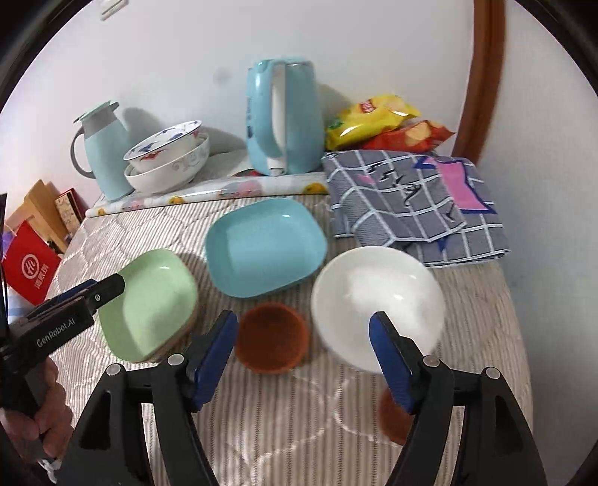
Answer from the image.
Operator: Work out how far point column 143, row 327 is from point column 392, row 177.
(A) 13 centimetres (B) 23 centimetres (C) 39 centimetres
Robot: C
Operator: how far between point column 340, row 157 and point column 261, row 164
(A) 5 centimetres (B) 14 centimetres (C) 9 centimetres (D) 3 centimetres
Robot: B
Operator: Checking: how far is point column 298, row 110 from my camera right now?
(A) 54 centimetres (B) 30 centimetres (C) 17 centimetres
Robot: B
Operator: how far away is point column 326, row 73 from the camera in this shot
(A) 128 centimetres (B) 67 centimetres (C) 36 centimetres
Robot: C
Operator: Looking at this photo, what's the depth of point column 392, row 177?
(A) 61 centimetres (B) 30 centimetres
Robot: B
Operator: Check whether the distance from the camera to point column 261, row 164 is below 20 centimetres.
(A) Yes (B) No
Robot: B
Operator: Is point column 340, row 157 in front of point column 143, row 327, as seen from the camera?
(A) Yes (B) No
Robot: B
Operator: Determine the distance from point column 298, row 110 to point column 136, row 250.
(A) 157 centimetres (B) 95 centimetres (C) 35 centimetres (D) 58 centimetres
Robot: C
